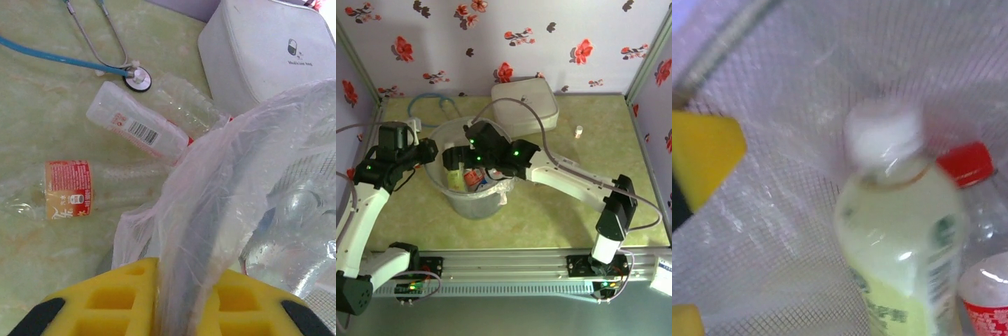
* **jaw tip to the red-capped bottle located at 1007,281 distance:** 0.110 metres
